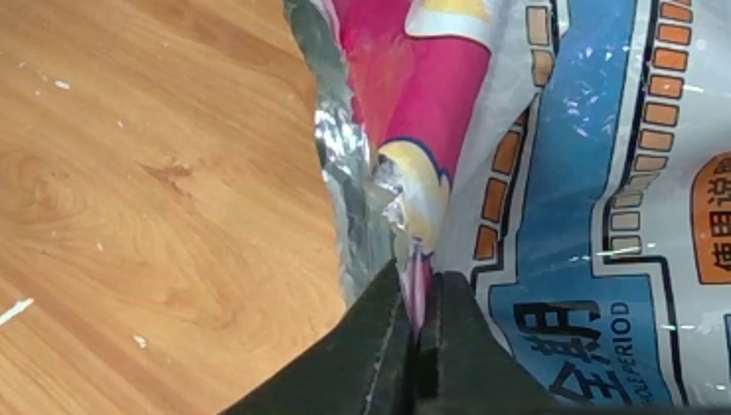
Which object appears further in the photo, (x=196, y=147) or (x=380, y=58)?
(x=196, y=147)

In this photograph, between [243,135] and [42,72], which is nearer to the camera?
[243,135]

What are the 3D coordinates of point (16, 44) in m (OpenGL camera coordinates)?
(-0.163, 0.077, -0.416)

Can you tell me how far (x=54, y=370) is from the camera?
1.246ft

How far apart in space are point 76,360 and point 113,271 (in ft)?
0.133

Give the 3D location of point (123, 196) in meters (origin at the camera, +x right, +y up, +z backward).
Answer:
(-0.103, 0.005, -0.381)

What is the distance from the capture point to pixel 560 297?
16.4cm

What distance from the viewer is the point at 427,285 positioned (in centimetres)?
13.3

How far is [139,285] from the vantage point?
371 millimetres

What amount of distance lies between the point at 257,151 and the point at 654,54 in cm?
23.5

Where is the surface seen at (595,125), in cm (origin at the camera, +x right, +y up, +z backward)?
(4.2, 1.5, -15.2)

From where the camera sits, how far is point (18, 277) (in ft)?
1.292

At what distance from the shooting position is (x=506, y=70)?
0.151m

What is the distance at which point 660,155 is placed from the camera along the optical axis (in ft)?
0.508

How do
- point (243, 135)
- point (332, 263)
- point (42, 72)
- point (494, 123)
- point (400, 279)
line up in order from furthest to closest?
point (42, 72), point (243, 135), point (332, 263), point (494, 123), point (400, 279)

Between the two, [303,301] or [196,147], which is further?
[196,147]

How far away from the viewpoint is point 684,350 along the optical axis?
0.161 m

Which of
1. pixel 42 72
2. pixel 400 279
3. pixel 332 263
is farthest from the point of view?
pixel 42 72

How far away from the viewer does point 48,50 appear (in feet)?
1.341

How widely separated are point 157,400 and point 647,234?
0.252m

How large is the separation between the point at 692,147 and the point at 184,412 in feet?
0.847

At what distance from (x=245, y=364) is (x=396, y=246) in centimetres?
23.0
